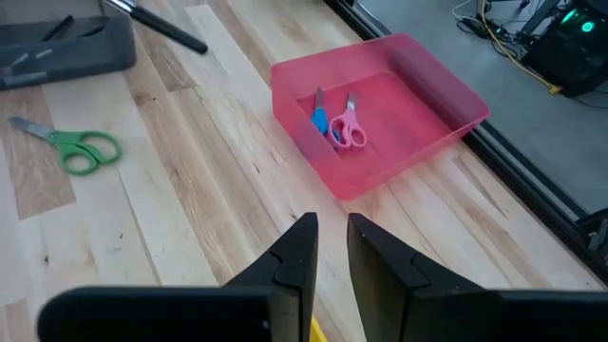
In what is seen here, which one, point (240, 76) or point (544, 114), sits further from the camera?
point (544, 114)

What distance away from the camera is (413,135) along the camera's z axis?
0.460 metres

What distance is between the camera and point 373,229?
3.55 inches

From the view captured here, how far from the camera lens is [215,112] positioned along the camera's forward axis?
0.408 meters

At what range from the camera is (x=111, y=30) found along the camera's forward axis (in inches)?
14.57

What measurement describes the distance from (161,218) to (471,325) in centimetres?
32.5

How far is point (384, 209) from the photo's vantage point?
381mm

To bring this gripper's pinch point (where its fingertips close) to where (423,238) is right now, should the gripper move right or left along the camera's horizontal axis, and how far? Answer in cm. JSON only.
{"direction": "right", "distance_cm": 13.2}

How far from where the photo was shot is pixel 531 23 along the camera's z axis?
2.560 m

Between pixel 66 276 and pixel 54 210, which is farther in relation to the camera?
pixel 54 210

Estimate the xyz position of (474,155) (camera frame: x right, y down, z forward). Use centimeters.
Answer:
(25.8, -2.6, 46.5)

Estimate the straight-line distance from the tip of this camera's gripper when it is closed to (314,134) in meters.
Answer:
0.247

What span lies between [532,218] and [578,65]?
2.589m

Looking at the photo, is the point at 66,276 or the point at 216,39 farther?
the point at 216,39

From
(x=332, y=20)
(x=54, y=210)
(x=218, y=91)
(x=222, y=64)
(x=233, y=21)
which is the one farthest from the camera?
(x=332, y=20)

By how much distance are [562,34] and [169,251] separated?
2.990m

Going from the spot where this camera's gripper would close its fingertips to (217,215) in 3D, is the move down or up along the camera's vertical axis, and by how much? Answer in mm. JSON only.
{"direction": "down", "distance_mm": 27}

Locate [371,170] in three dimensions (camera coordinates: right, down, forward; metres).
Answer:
(0.089, -0.003, 0.408)

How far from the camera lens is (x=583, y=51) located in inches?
85.42

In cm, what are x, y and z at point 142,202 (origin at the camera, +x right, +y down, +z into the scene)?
(-17.0, 3.2, 32.2)

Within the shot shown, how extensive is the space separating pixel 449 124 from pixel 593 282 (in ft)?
0.881

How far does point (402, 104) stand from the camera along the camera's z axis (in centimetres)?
49.2

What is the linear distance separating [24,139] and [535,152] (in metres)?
2.385

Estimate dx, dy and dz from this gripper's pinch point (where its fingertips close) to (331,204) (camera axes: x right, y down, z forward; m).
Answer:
(0.022, 0.020, 0.260)

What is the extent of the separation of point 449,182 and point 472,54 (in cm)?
248.9

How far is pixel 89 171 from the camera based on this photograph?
12.83 inches

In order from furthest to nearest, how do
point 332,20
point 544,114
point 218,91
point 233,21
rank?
1. point 544,114
2. point 332,20
3. point 233,21
4. point 218,91
